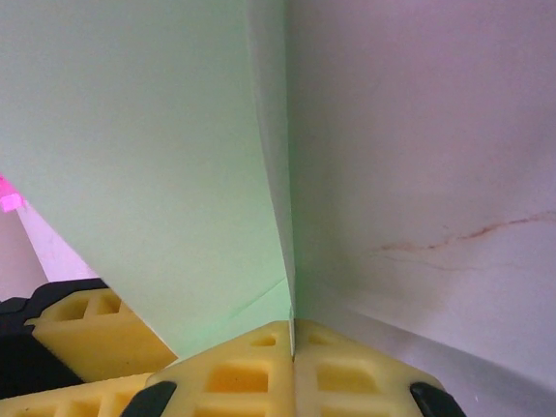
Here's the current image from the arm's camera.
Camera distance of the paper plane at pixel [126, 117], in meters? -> 0.093 meters.
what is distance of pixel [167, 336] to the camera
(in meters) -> 0.125 meters.
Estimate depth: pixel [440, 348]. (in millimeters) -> 86 millimeters.
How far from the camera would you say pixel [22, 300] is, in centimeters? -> 13.7 centimeters.
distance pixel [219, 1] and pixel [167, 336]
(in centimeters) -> 10.0 centimeters.
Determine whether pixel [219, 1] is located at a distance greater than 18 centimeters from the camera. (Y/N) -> N.
